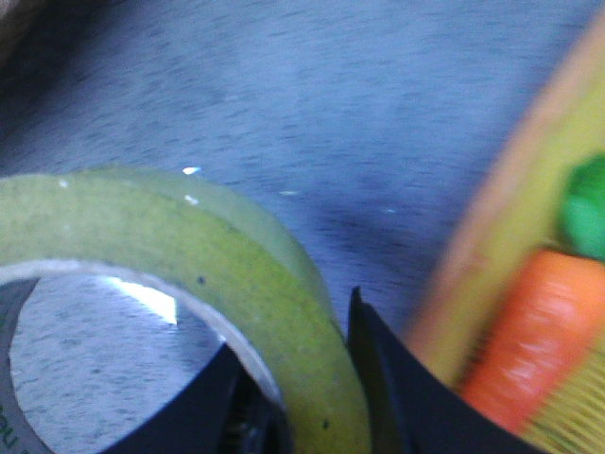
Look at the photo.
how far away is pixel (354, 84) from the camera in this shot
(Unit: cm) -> 25.8 centimeters.
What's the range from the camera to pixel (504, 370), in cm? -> 20.6 centimeters.
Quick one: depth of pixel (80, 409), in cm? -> 23.8 centimeters.
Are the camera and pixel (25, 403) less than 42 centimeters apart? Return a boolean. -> True
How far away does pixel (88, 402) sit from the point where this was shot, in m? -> 0.238 meters.
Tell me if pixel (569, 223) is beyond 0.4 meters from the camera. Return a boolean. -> False
